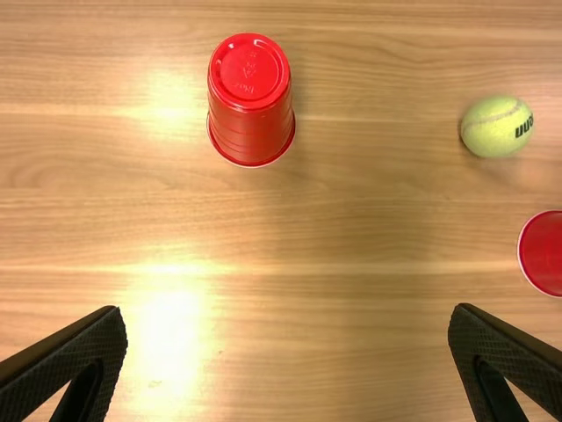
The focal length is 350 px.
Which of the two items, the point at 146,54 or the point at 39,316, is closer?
the point at 39,316

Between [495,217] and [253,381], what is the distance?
0.316 m

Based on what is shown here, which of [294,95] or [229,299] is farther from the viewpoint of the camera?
[294,95]

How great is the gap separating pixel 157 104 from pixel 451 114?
12.94 inches

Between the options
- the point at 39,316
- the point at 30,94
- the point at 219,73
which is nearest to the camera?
the point at 219,73

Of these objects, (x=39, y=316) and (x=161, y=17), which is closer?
(x=39, y=316)

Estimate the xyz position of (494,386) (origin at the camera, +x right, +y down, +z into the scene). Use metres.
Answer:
(0.041, 0.035, 0.067)

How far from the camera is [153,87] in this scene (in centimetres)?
36.6

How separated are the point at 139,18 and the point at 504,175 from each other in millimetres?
445

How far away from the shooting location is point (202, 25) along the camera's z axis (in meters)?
0.378

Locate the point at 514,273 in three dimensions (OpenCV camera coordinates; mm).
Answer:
(255, 71, 376)

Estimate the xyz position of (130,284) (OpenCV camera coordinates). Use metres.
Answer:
(-0.153, 0.075, 0.341)

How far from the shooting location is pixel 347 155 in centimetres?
37.6

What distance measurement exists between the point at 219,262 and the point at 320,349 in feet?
0.444

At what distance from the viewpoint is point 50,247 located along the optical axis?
1.112ft

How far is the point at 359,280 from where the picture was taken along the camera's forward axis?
361mm

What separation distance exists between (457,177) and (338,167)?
136mm

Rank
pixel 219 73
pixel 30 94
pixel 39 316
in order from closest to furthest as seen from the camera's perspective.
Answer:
pixel 219 73
pixel 39 316
pixel 30 94

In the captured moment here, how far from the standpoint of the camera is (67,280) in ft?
1.105

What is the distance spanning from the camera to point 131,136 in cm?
35.8

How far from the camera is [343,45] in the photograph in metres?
0.390

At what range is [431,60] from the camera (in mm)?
398

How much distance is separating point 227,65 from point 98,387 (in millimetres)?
238
